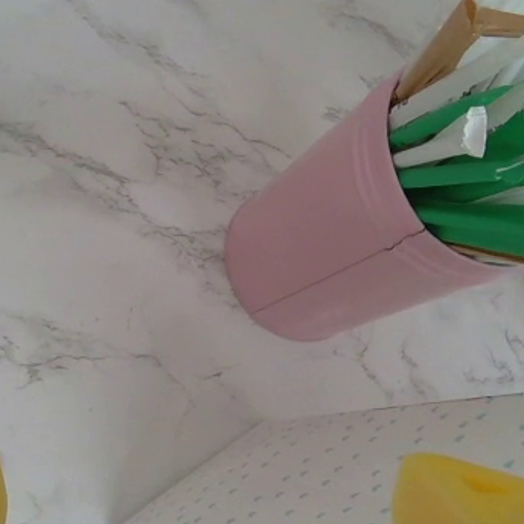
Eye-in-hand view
In a list sorted by decreasing x-coordinate, would an object exactly at the image centre come after or before the white patterned paper bag seen at 348,504? -> After.
If the gripper was sweeping leftward in the camera view to line up with the pink cup and stopped now, which describes its error, overshot or stopped short? -> Overshot.
Which side should I shove the white patterned paper bag seen at 348,504 from, right or left, so it slides out of the frame across the more distant side edge? -> Right.
